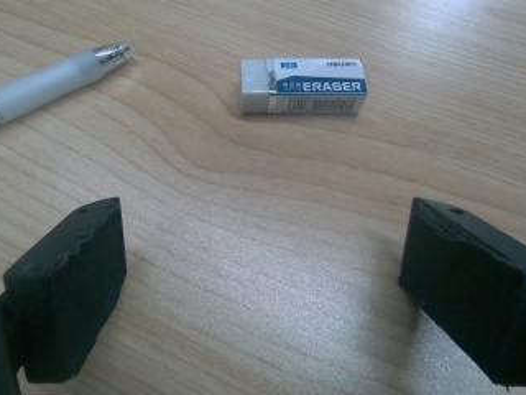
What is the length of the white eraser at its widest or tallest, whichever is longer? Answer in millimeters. 43mm
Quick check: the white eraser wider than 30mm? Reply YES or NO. NO
